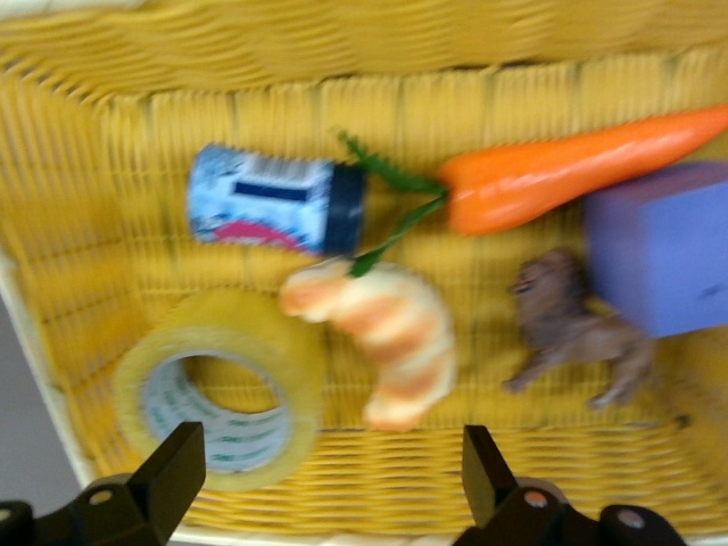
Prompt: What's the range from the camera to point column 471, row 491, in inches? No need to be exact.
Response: 5 in

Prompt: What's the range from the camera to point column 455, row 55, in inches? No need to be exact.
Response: 8 in

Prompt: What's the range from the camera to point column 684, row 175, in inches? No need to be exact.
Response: 7 in

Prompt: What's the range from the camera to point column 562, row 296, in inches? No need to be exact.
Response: 9 in

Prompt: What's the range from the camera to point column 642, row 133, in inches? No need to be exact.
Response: 8 in

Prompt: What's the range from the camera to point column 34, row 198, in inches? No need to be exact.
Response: 8 in

